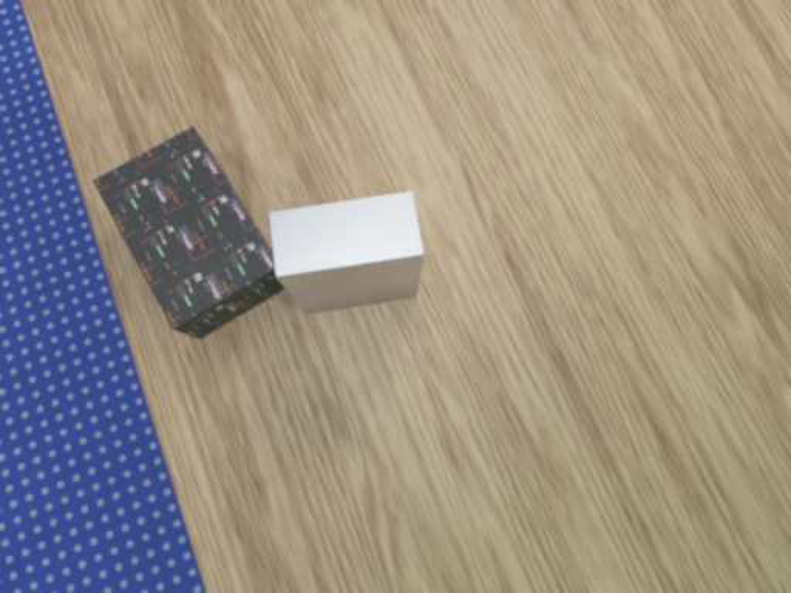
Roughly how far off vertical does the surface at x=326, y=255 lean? 90 degrees
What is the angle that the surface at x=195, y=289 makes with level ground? 0 degrees
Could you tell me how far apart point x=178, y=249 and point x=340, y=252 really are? 0.20 m
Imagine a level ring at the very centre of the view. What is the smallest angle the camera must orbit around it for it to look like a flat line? 78 degrees
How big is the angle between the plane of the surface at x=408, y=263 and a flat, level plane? 89 degrees
